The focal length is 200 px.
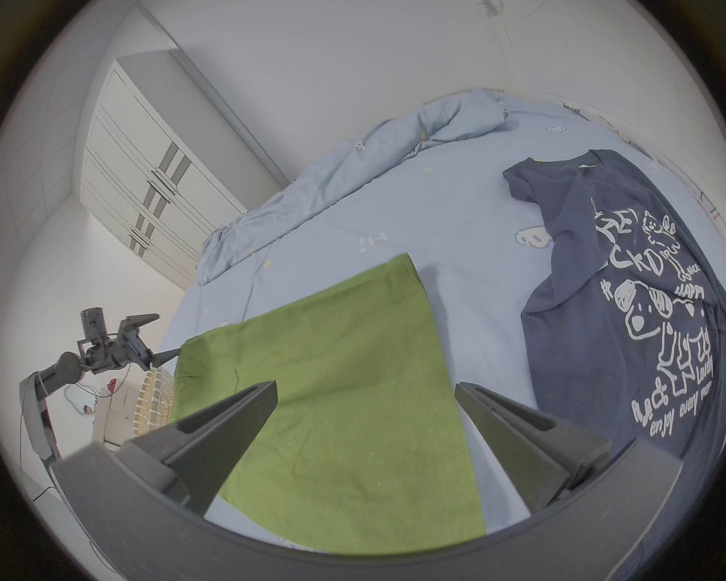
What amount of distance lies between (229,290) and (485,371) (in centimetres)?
63.6

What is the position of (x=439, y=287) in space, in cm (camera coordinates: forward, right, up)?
(20.5, 8.4, 0.4)

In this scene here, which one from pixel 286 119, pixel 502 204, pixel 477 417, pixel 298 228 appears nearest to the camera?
pixel 477 417

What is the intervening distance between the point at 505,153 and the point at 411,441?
48.8 cm

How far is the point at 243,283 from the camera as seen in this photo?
488 millimetres

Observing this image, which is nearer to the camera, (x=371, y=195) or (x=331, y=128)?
(x=371, y=195)

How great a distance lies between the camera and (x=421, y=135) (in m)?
0.429

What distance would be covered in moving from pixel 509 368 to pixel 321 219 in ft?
1.524

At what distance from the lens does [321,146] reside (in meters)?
1.199

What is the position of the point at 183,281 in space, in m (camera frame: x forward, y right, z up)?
(1.641, -1.912, 0.102)

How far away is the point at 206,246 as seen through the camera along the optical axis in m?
0.885

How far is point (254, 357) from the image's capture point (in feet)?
0.875

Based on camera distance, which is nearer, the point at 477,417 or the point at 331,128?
the point at 477,417

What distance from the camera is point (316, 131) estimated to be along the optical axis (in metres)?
1.110

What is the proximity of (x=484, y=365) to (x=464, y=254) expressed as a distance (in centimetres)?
12.8

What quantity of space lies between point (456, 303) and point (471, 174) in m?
0.265

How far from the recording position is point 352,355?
186 millimetres

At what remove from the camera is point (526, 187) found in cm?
19.5

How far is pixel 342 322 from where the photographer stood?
0.720ft

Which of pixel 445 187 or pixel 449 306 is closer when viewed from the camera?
pixel 449 306

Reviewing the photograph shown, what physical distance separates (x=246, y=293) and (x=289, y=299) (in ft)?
0.631

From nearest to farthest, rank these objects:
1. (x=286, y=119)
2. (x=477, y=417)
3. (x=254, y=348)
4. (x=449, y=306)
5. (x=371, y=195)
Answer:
(x=477, y=417)
(x=449, y=306)
(x=254, y=348)
(x=371, y=195)
(x=286, y=119)

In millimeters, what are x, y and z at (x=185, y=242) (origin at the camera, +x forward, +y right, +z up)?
(1233, -1452, 397)
